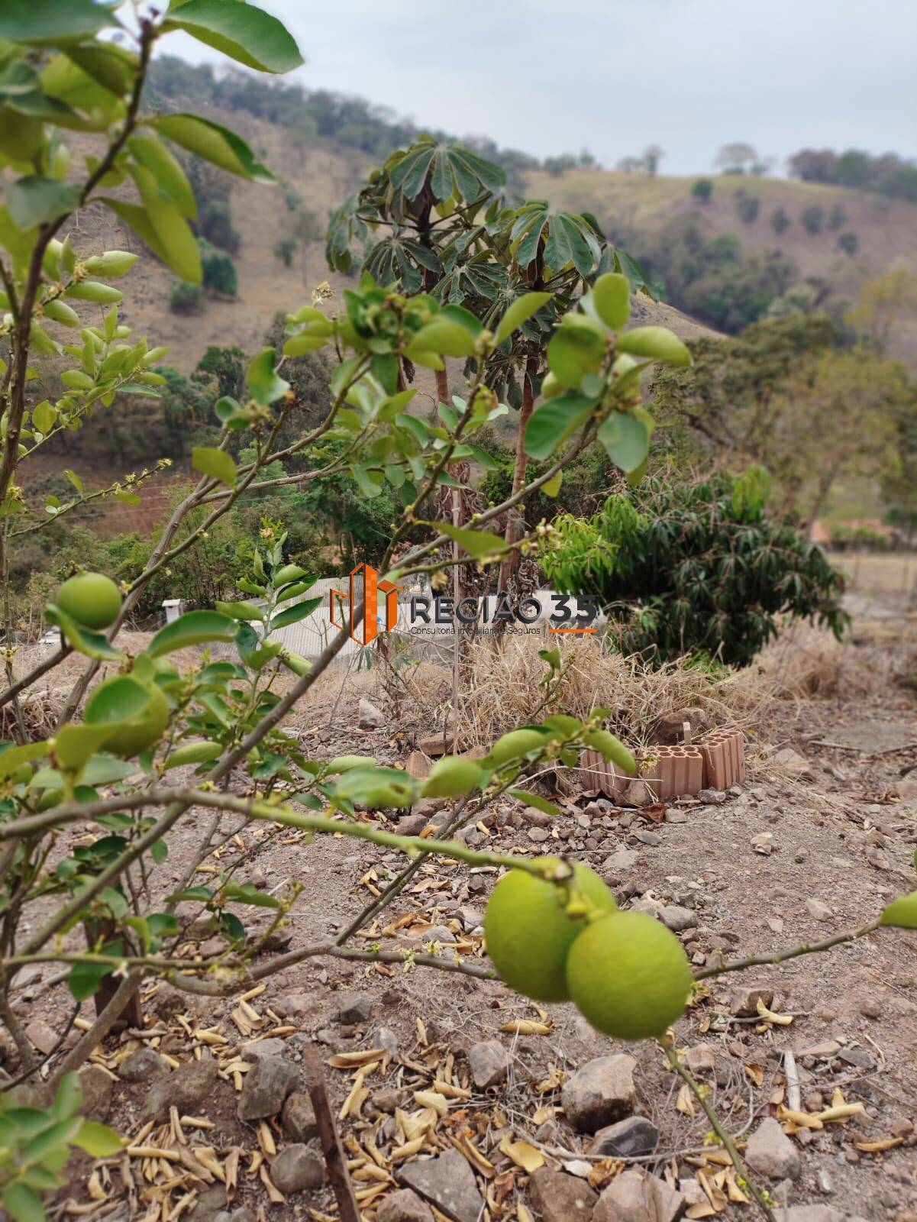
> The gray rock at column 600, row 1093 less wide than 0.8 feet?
yes
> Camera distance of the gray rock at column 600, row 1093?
4.0 feet
